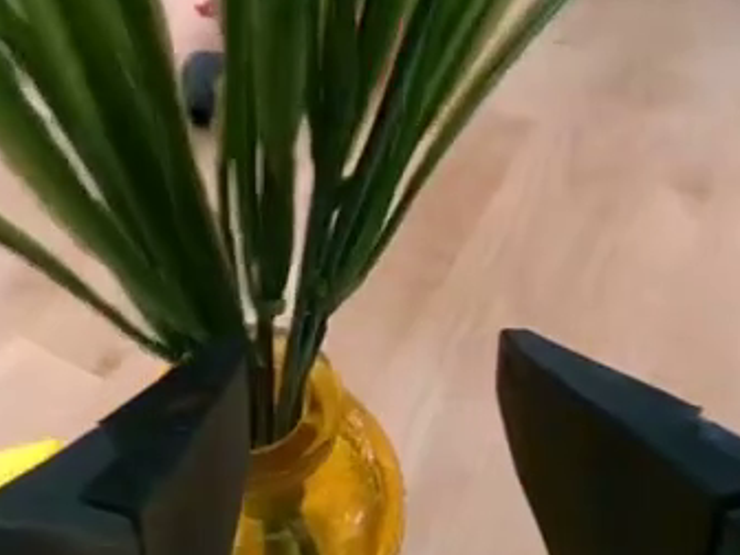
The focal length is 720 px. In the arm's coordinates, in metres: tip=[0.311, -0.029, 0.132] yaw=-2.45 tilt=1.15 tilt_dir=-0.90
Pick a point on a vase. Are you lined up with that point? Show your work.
Vase: at (320, 536)
Where the gripper would land if lowered straight down: (350, 485)
Gap right in the image ~ -0.005 m
Gap up in the image ~ -0.006 m
Image right, in the arm's axes = (cos(yaw), sin(yaw)) = (cos(-2.45), sin(-2.45)) = (-0.770, -0.638)
Image up, in the arm's axes = (-sin(yaw), cos(yaw)) = (0.638, -0.770)
Move = gap right * image right + gap up * image up = -0.005 * (-0.770, -0.638) + (-0.006) * (0.638, -0.770) = (0.000, 0.008) m
Target = tip + move = (0.311, -0.029) + (0.000, 0.008) = (0.311, -0.021) m
Distance to move = sqrt(0.000**2 + 0.008**2) = 0.008 m
Lined up (within 0.02 m)? 0.008 < 0.02, so yes
